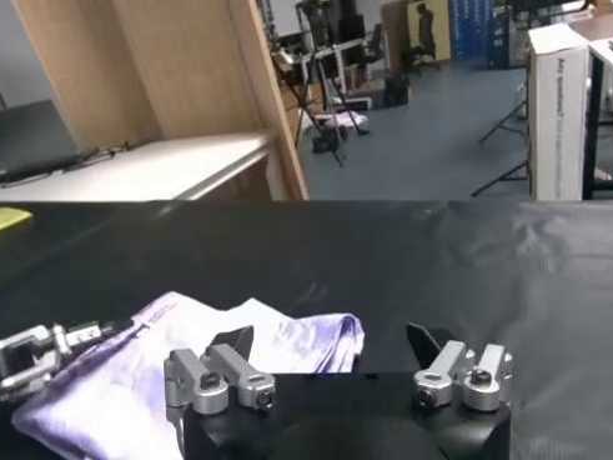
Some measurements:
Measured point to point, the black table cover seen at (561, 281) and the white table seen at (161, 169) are 1.131 m apart.
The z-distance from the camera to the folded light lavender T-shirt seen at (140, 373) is 0.361 m.
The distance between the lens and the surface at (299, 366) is 0.341 m.
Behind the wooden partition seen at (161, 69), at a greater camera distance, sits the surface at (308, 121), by 2.919 m.
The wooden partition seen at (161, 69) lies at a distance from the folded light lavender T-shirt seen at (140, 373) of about 1.654 m.
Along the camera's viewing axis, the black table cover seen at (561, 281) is 0.401 m out.
